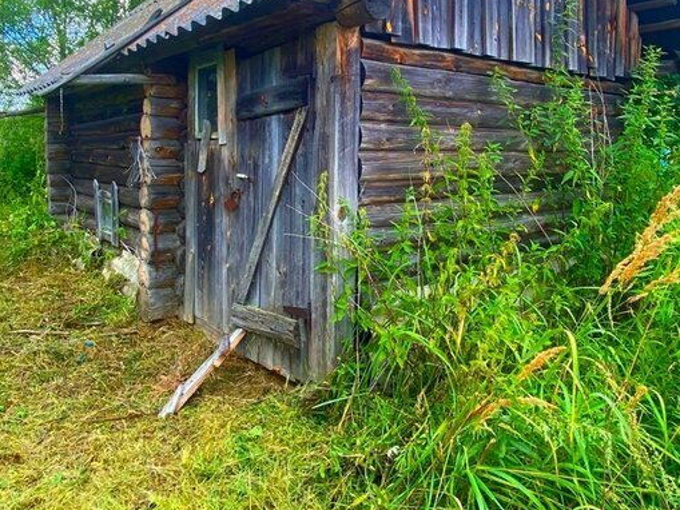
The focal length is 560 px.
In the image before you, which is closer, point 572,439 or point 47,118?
point 572,439

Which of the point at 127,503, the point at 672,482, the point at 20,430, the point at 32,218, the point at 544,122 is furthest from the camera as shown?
the point at 32,218

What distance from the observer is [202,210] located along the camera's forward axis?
536cm

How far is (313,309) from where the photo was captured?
4.06m

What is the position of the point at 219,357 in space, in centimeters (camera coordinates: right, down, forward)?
(-96, 79, 439)

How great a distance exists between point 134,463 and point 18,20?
1203cm

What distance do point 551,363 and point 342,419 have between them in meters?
1.33

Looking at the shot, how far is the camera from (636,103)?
20.5 ft

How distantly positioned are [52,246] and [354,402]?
18.8ft

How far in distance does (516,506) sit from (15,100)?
8957 millimetres

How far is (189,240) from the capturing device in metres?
5.65

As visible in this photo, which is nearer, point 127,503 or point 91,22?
point 127,503

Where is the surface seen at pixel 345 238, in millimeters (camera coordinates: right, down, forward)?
(22, -108, 3416)

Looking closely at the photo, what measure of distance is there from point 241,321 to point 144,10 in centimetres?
691

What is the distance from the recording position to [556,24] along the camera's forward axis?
5.26m

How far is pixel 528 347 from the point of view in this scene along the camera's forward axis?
2.52 metres

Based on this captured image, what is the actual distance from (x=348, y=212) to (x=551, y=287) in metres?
1.36

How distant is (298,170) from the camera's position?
163 inches

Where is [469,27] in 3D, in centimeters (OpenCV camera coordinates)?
(102, -182, 446)

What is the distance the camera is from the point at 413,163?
13.4 feet

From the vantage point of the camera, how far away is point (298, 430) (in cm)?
349

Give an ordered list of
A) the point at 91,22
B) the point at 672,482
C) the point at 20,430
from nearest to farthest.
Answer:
the point at 672,482, the point at 20,430, the point at 91,22
